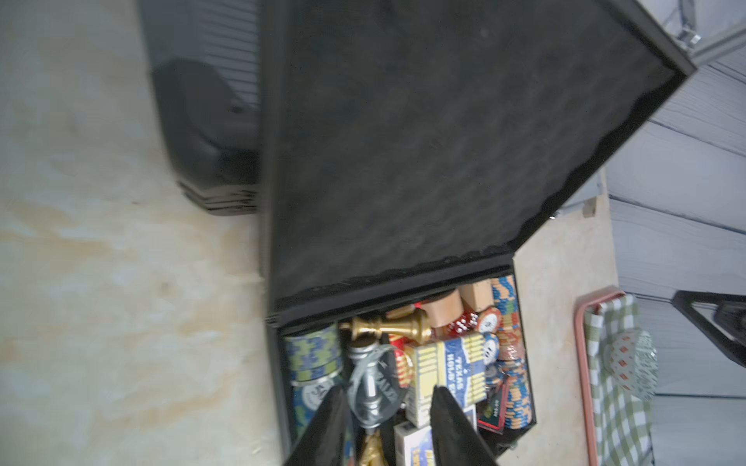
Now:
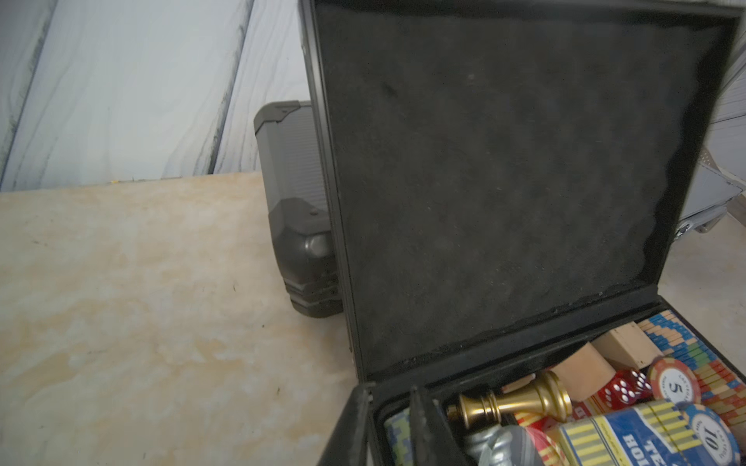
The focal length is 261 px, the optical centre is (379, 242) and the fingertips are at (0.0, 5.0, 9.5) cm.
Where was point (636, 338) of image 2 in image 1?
[485, 290]
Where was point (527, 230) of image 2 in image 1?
[456, 200]
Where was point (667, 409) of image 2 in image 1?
[477, 339]
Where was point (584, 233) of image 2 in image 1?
[493, 208]
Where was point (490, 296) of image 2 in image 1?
[404, 244]
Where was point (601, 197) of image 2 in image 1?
[520, 184]
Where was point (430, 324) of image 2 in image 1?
[346, 261]
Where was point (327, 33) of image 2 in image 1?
out of view
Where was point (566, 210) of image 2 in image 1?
[492, 189]
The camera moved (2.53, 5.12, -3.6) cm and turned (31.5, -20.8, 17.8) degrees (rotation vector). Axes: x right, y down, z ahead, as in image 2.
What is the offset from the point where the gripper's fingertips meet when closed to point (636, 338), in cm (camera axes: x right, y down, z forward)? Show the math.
In image 1: (485, 290)
Lens distortion: small
Corrected for the turn = (485, 290) rotated by (-31.5, 20.8, -17.8) degrees = (738, 439)
Disparity in x = 738 - 636 = 102 px
Pixels from centre = 738 - 379 = 359 px
Depth = (focal length * move right - pixels from centre * move ahead) / disparity = (261 * 2.53 - 359 * (-3.6)) / 102 = (660.33 - (-1292.4)) / 102 = 1952.73 / 102 = 19.1 cm
Right of the camera ≈ 18.8 cm
Down from the camera ≈ 6.5 cm
Offset = (right, down, depth) - fingertips = (18.8, 6.5, 19.1) - (0.0, 5.0, 9.5) = (18.8, 1.5, 9.6) cm
Would the fingertips close on that exact spot? no
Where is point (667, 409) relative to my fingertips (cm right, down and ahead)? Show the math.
In image 1: (477, 339)
Lens distortion: small
Corrected for the turn = (477, 339) rotated by (-31.5, 20.8, -17.8) degrees = (813, 564)
Disparity in y = 564 - 409 = 155 px
Pixels from centre = 564 - 242 = 322 px
Depth = (focal length * move down - pixels from centre * move ahead) / disparity = (261 * 5.12 - 322 * (-3.6)) / 155 = (1336.32 - (-1159.2)) / 155 = 2495.52 / 155 = 16.1 cm
Right of the camera ≈ 17.9 cm
Down from the camera ≈ 9.6 cm
Offset = (right, down, depth) - fingertips = (17.9, 9.6, 16.1) - (0.0, 5.0, 9.5) = (17.9, 4.6, 6.6) cm
Would the fingertips close on that exact spot? no
